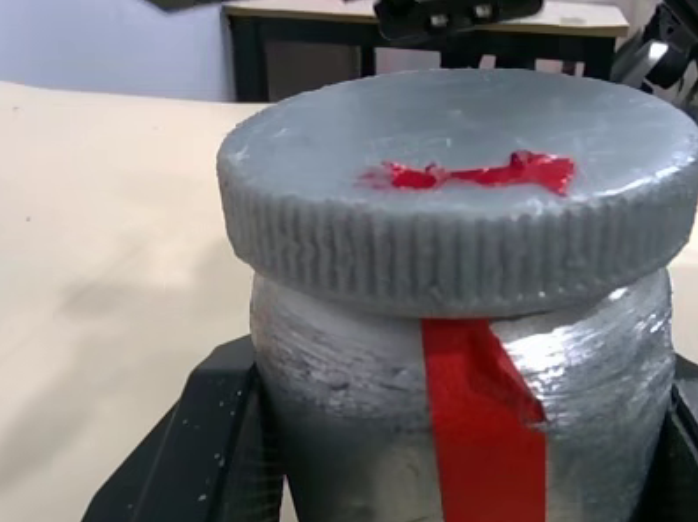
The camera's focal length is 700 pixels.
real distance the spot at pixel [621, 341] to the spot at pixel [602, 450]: 1.1 centimeters
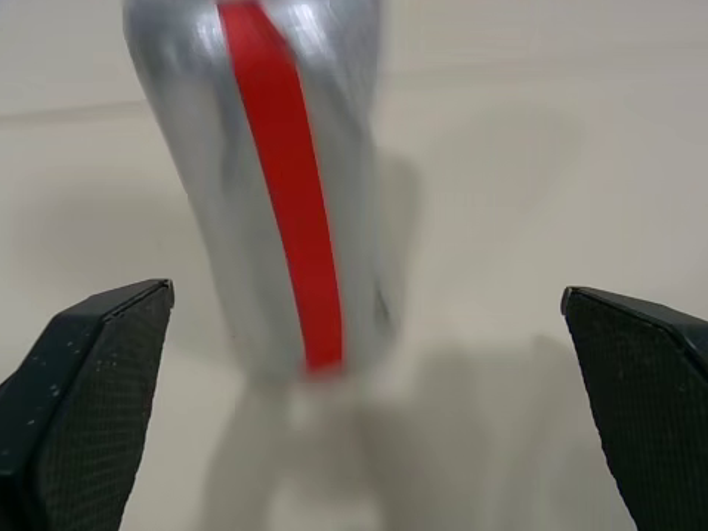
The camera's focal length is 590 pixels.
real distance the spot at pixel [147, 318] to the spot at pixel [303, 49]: 4.9 centimeters
